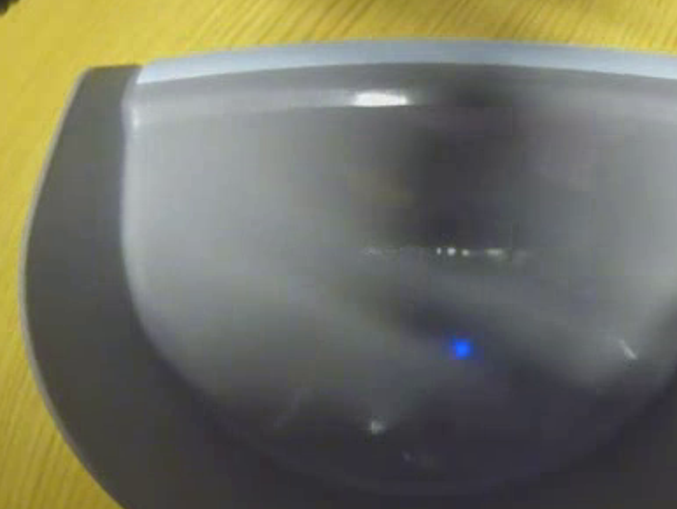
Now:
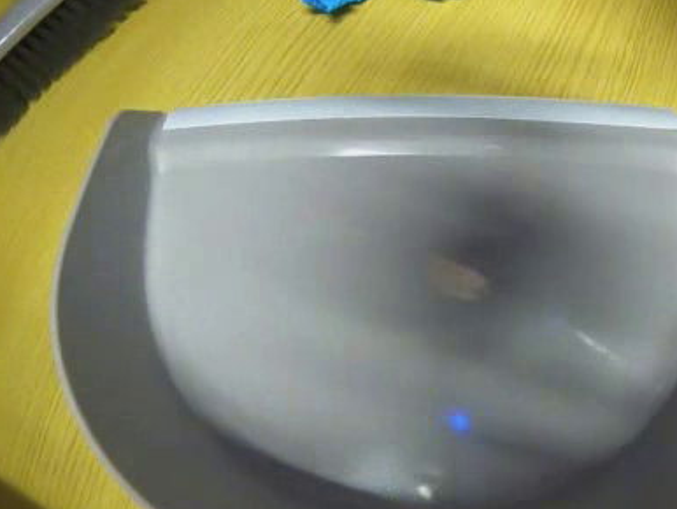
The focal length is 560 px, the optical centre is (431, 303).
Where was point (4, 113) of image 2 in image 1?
out of view
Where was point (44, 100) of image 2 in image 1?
[14, 16]
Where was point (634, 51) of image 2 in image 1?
out of view
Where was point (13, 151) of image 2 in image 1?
out of view
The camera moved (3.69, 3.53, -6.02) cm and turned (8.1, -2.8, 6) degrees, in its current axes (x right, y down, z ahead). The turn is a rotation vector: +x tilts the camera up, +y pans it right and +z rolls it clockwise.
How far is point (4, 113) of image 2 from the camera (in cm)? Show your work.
Match in image 1: out of view, so can't triangulate
Depth ≈ 24.0 cm
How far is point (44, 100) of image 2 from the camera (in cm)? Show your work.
Match in image 1: (14, 16)
Lens distortion: too large to triangulate
Depth ≈ 25.3 cm
